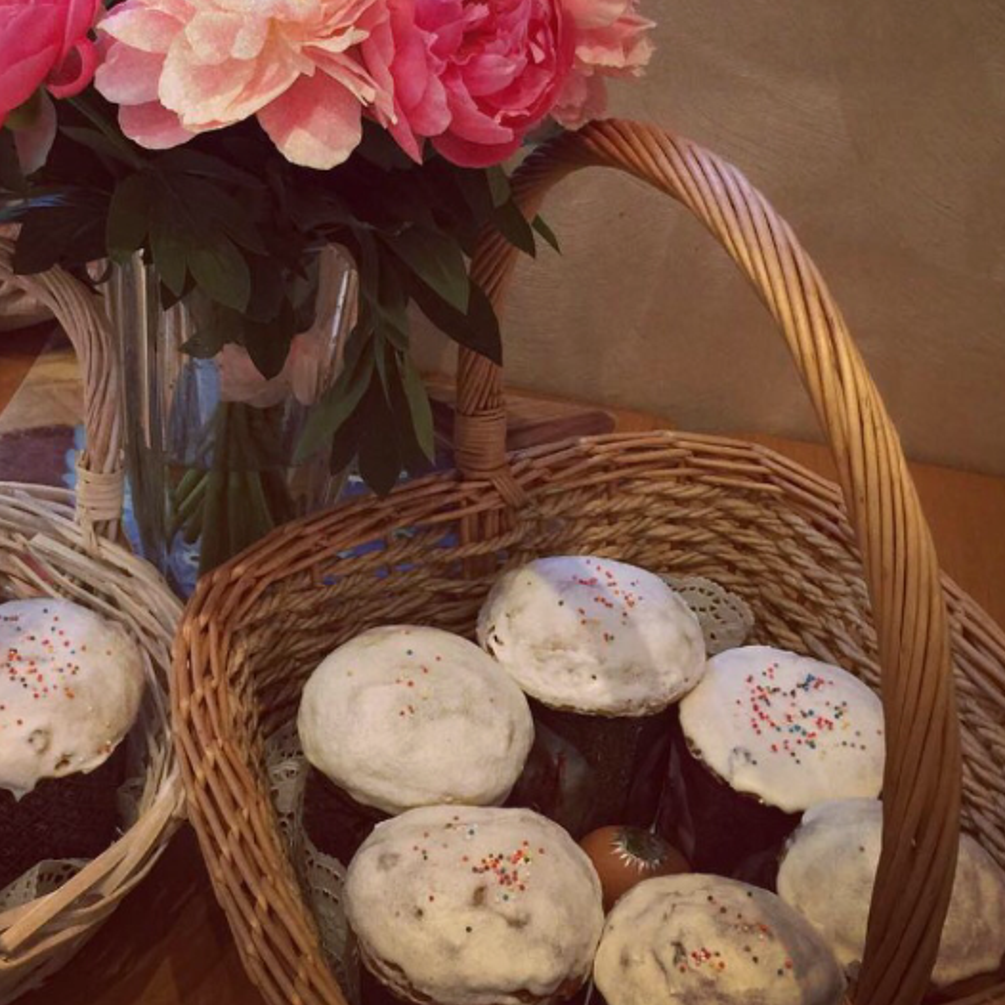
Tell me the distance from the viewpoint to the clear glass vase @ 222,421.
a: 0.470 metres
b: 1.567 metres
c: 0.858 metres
c: 0.858 metres

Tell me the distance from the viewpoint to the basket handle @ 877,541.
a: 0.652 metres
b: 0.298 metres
a: 0.652 metres

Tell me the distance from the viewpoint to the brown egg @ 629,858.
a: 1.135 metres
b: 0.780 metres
b: 0.780 metres

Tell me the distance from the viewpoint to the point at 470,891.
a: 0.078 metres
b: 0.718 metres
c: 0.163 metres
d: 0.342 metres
b: 0.718 metres

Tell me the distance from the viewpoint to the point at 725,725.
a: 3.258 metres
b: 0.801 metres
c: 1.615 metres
b: 0.801 metres

